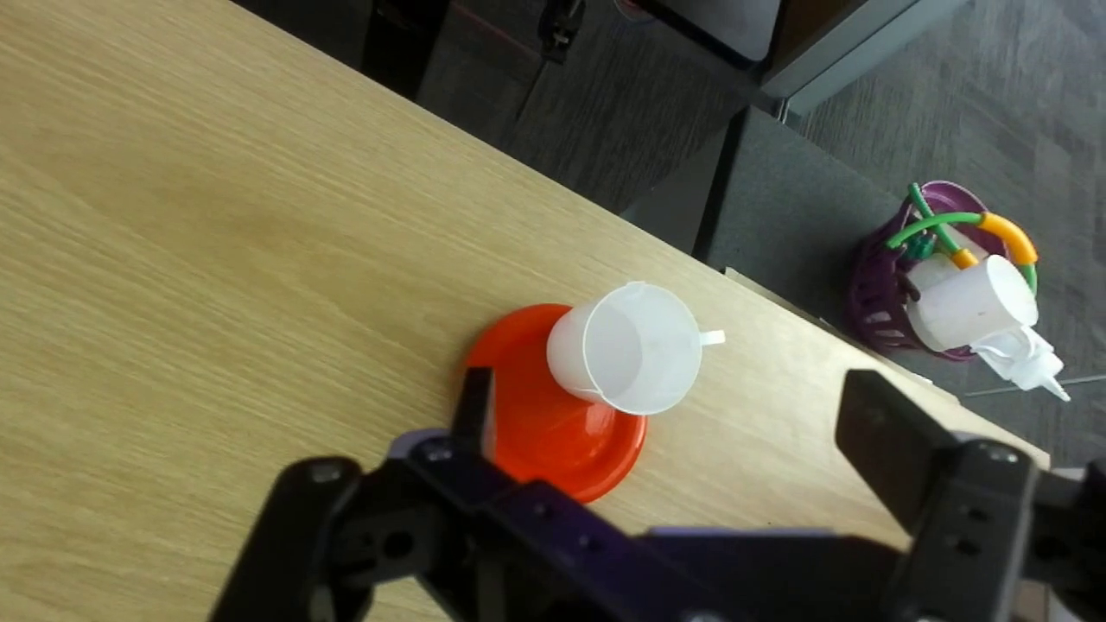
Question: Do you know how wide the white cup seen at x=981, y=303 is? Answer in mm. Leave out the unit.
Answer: 68

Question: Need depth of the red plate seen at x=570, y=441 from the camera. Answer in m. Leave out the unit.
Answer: 0.418

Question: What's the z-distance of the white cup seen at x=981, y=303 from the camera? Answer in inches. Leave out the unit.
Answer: 24.4

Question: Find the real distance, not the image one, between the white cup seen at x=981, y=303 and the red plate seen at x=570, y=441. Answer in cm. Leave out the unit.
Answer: 46.4

